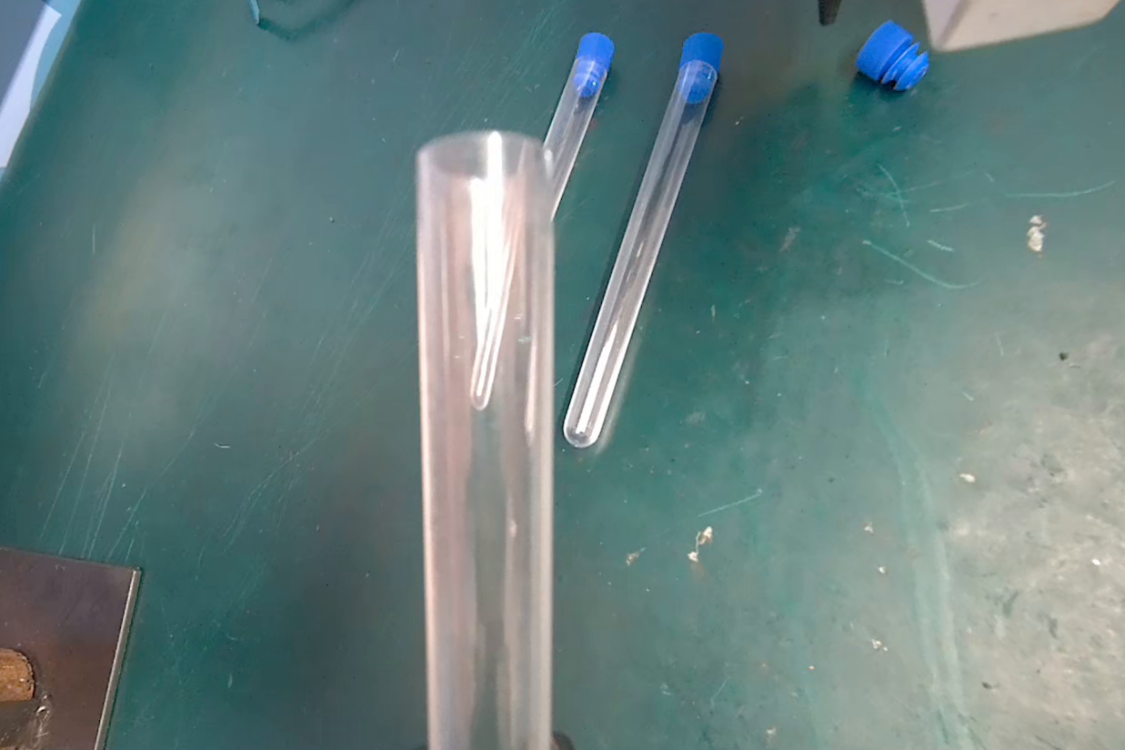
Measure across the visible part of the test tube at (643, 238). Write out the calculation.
Actual span ≈ 16.0 cm
Endpoints: (577, 446), (709, 33)
Span in pixels = sqrt((709 - 577)^2 + (446 - 33)^2) = 434 px
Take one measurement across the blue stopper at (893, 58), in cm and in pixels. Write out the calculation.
Actual span ≈ 2.2 cm
Endpoints: (867, 41), (923, 77)
Span in pixels = sqrt((923 - 867)^2 + (77 - 41)^2) = 67 px
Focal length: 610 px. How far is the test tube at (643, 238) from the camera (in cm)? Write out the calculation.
Distance = focal length * actual span / span in pixels = 610 * 16.0 / 434 = 22.5 cm
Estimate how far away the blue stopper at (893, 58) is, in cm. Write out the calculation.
Distance = focal length * actual span / span in pixels = 610 * 2.2 / 67 = 20.0 cm
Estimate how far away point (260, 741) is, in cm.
24.7
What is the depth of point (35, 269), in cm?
37.6
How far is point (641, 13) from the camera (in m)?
0.265
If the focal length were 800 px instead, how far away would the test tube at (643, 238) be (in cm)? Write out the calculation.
Distance = focal length * actual span / span in pixels = 800 * 16.0 / 434 = 29.5 cm
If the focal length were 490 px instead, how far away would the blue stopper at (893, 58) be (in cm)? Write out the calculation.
Distance = focal length * actual span / span in pixels = 490 * 2.2 / 67 = 16.1 cm
